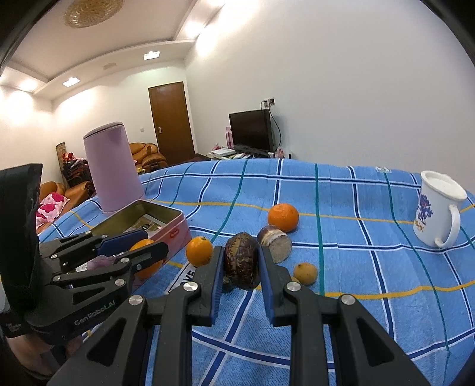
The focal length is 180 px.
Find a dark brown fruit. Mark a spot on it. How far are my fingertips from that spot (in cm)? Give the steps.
Where the fingertips would meet: pixel (241, 254), depth ≈ 12.9 cm
Dark brown fruit: pixel (241, 264), depth ≈ 10.6 cm
Forward = object depth − fingertip depth = 10.6 − 12.9 = -2.3 cm
Right of the fingertips ≈ 0.0 cm
Down from the fingertips ≈ 0.0 cm
Distance = √(forward² + right² + down²) = √((-2.3)² + 0.0² + 0.0²) = 2.3 cm
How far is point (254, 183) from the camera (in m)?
0.368
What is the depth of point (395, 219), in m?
0.237
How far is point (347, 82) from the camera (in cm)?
89.4
